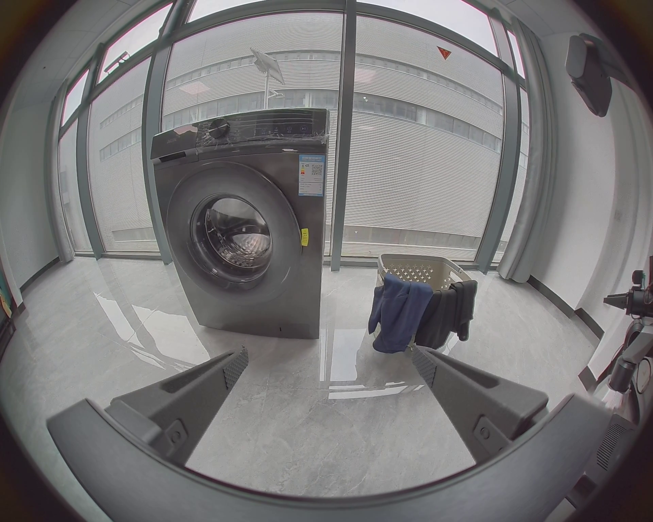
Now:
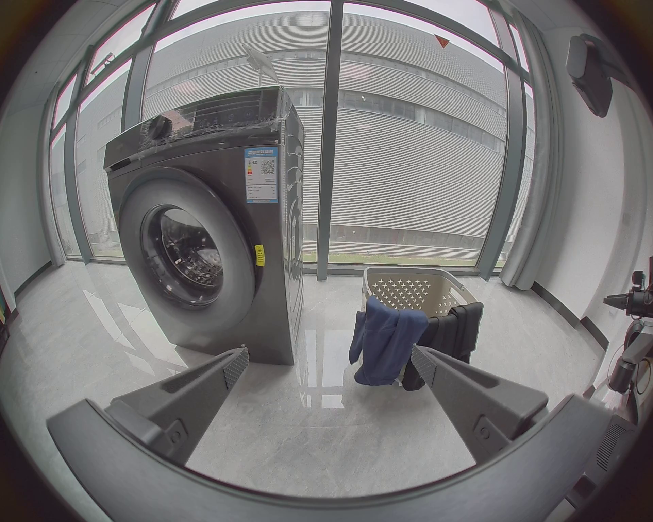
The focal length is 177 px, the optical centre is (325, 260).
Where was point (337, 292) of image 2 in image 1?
[350, 281]
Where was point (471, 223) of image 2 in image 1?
[470, 222]
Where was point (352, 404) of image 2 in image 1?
[371, 370]
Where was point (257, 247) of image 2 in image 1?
[303, 230]
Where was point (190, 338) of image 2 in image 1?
[224, 316]
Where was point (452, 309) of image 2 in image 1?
[452, 285]
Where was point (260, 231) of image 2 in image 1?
[306, 218]
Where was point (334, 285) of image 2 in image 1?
[346, 275]
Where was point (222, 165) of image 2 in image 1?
[280, 165]
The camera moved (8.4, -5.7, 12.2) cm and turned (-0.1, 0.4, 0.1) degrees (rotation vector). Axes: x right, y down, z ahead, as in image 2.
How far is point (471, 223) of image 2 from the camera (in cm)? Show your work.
Match in image 1: (470, 222)
Lens distortion: too large to triangulate
Estimated depth ≈ 118.9 cm
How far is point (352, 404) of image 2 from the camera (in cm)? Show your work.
Match in image 1: (371, 370)
Lens distortion: too large to triangulate
Estimated depth ≈ 49.2 cm
